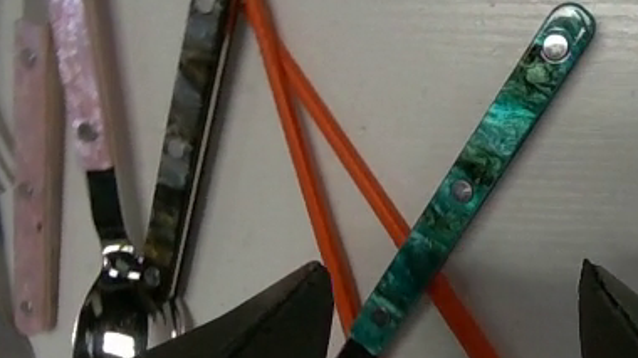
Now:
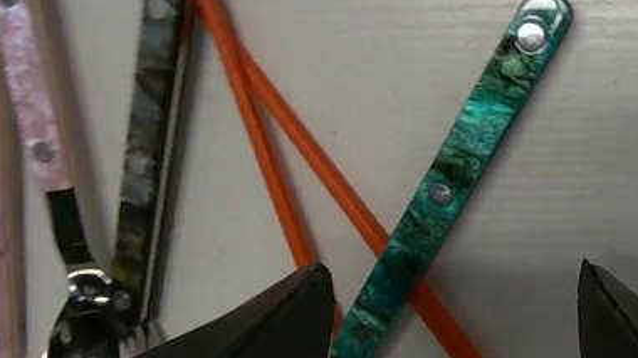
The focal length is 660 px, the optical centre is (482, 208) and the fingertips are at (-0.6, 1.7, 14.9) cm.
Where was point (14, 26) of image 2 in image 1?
[68, 12]
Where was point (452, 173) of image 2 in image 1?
[474, 171]
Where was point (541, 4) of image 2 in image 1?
[566, 16]
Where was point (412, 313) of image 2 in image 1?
[428, 302]
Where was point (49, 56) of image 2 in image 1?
[98, 41]
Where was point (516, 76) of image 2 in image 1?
[539, 83]
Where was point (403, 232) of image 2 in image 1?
[425, 225]
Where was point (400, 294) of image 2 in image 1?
[418, 284]
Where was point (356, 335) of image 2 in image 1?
[375, 320]
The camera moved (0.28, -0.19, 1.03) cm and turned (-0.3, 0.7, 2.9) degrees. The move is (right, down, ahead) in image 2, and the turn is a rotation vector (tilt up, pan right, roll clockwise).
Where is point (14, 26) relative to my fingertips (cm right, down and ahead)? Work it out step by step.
In image 1: (68, 12)
Lens distortion: small
Without the rotation = (68, 12) rotated by (0.3, -0.7, -2.9) degrees = (46, 28)
Disparity in x = 46 - 14 = 32 px
Pixels from centre = 46 - 482 = -436 px
Depth = (focal length * move right - pixels from centre * move ahead) / disparity = (660 * 0.28 - (-436) * 1.03) / 32 = (184.8 - (-449.08)) / 32 = 633.88 / 32 = 19.8 cm
Right of the camera: about -14.3 cm
Down from the camera: about -5.5 cm
Offset = (right, down, depth) - fingertips = (-14.3, -5.5, 19.8) - (-0.6, 1.7, 14.9) = (-13.7, -7.2, 4.9) cm
Between the fingers? no
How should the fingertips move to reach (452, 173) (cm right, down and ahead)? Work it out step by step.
In image 1: (474, 171)
Lens distortion: small
Without the rotation = (474, 171) rotated by (0.3, -0.7, -2.9) degrees = (464, 168)
Disparity in x = 464 - 452 = 12 px
Pixels from centre = 464 - 482 = -18 px
Depth = (focal length * move right - pixels from centre * move ahead) / disparity = (660 * 0.28 - (-18) * 1.03) / 12 = (184.8 - (-18.54)) / 12 = 203.34 / 12 = 16.9 cm
Right of the camera = (x - centre x) * depth / focal length = (452 - 482) * 16.9 / 660 = -0.8 cm
Down from the camera = (y - centre y) * depth / focal length = (173 - 208) * 16.9 / 660 = -0.9 cm
Offset = (right, down, depth) - fingertips = (-0.8, -0.9, 16.9) - (-0.6, 1.7, 14.9) = (-0.2, -2.6, 2.0) cm
Between the fingers? no
